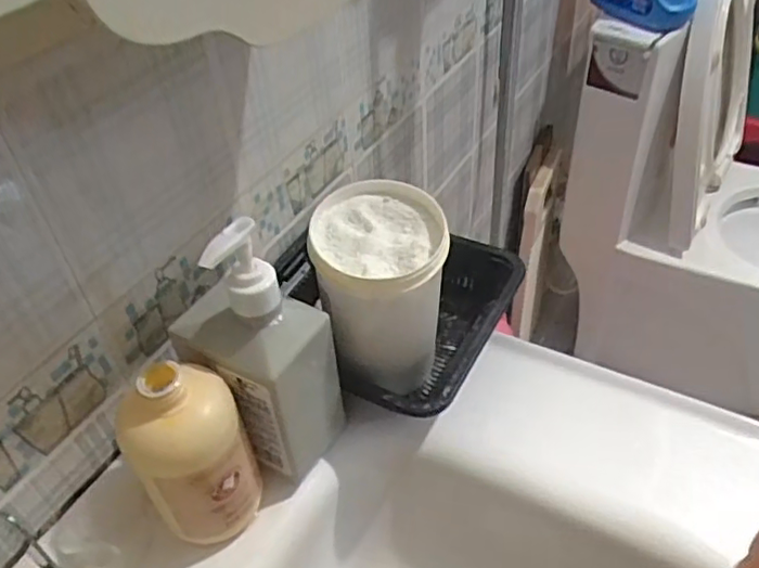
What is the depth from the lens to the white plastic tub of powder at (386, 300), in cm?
47.2
